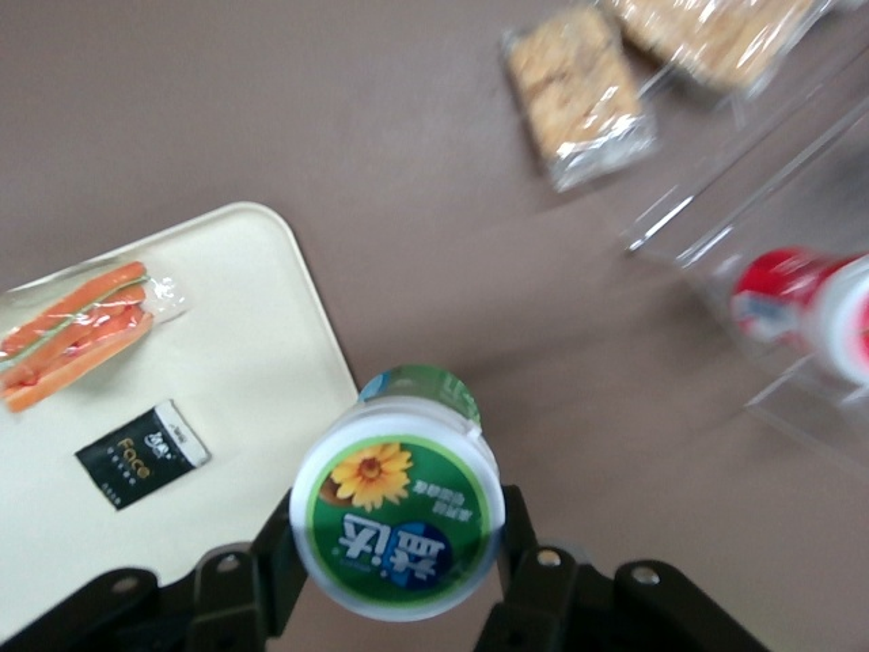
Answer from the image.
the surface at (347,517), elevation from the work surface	265 mm.
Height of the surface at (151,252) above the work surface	0 mm.
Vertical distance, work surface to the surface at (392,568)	266 mm.
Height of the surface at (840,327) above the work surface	173 mm.
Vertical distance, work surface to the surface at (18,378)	96 mm.
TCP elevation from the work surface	237 mm.
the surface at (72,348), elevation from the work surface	62 mm.
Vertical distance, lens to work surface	379 mm.
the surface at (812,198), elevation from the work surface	0 mm.
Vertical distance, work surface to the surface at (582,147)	53 mm.
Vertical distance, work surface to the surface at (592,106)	50 mm.
